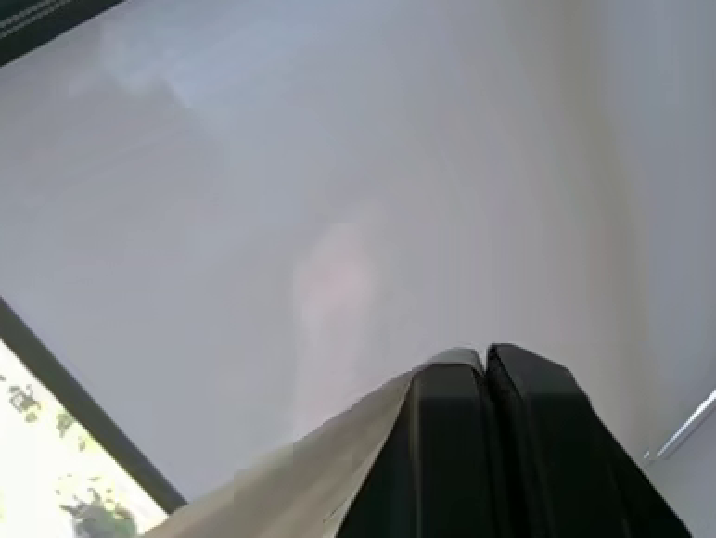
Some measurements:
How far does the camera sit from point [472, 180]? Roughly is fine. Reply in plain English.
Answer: I'd say 0.76 meters.
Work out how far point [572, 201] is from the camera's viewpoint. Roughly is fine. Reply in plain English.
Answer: I'd say 0.81 meters.
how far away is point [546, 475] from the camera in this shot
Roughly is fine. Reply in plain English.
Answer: Estimated at 0.07 meters.
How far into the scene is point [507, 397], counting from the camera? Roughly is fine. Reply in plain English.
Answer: Around 0.08 meters.
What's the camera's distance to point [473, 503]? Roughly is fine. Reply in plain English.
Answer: 0.07 meters.
